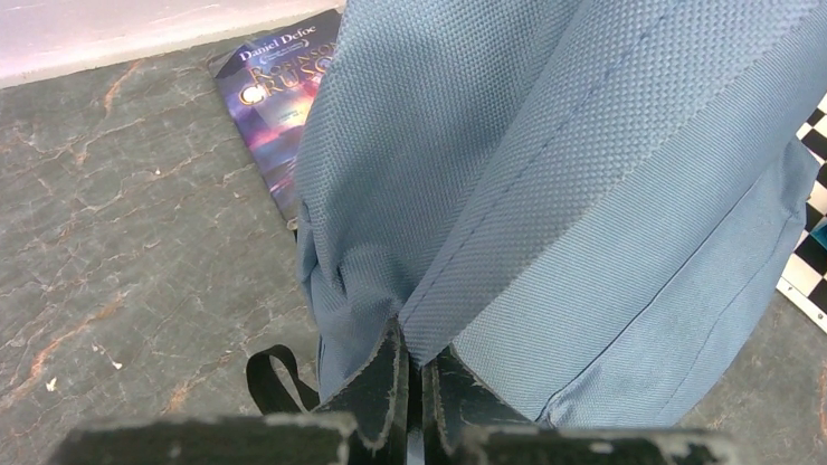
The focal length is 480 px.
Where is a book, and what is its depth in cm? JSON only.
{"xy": [267, 75], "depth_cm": 49.0}
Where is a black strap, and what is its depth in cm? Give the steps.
Position in the image: (273, 399)
Opposite edges: (253, 400), (298, 372)
Span in the image = √((298 - 253)² + (400 - 372)²) = 53 px
Physical span ≈ 4.0 cm
Depth = focal length × physical span / span in the image = 480 × 4.0 / 53 = 36.2 cm
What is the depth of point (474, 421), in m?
0.07
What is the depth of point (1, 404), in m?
0.36
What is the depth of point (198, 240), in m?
0.43
